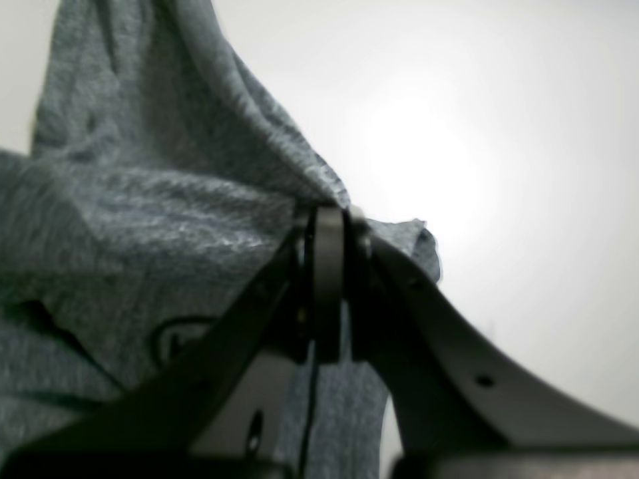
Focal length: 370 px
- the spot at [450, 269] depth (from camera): 0.239 m.
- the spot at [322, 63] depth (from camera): 0.258 m.
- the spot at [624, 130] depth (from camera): 0.292 m.
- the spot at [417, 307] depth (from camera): 0.074 m.
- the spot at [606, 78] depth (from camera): 0.300 m.
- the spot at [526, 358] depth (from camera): 0.235 m.
